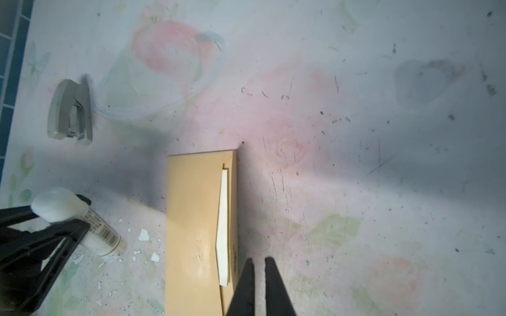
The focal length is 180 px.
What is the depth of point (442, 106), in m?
0.16
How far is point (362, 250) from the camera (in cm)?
17.3
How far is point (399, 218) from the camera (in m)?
0.16
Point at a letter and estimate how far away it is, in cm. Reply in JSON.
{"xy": [224, 218], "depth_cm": 22.2}
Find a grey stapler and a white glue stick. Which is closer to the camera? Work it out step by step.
Grey stapler: pixel (70, 112), depth: about 30.0 cm
White glue stick: pixel (60, 205), depth: about 13.9 cm
Depths: 13.9 < 30.0
Closer: white glue stick
